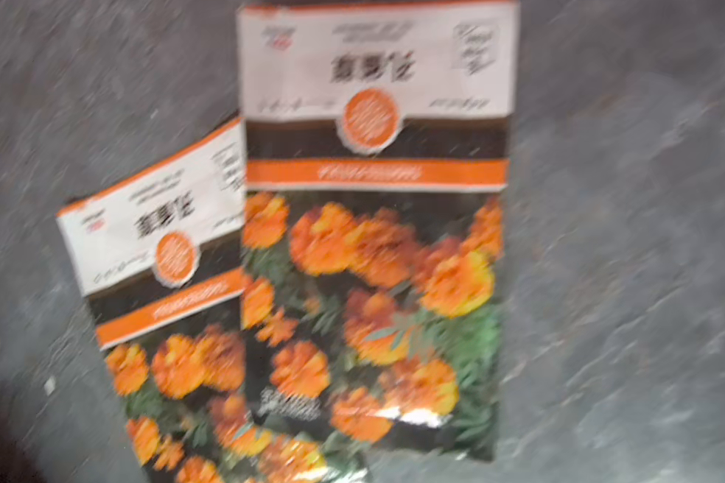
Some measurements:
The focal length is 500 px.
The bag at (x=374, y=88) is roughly 10.9 cm across.
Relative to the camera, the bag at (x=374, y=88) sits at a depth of 20.6 cm.
